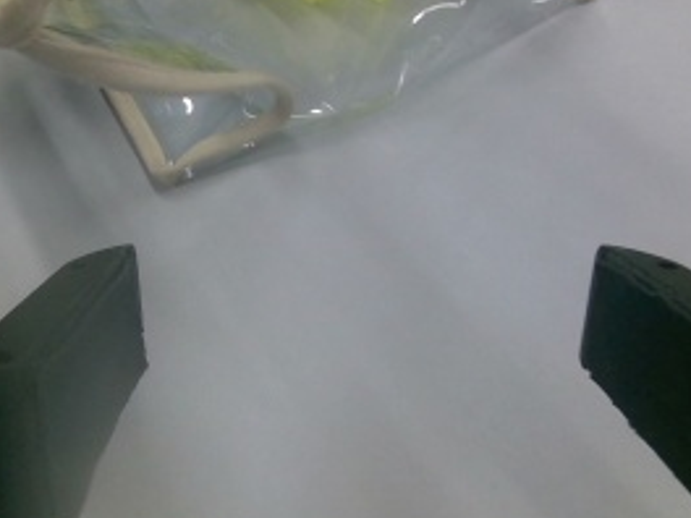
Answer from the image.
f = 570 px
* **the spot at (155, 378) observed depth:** 20.9cm
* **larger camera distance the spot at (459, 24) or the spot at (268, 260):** the spot at (459, 24)
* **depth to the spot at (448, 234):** 23.2cm
